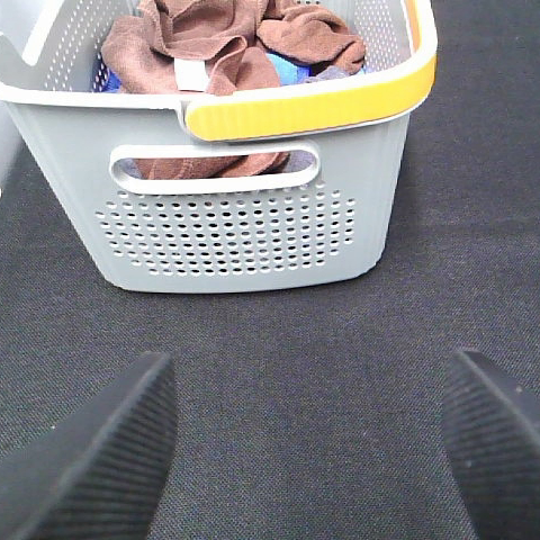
left or right from the gripper to the towel near (153, 51) - left
the towel near (153, 51) approach depth from fingertips - 0.412 meters
the grey basket near (243, 231) lateral position vs fingertips - 0.038 meters to the left
gripper approach distance the grey basket near (243, 231) - 0.241 meters
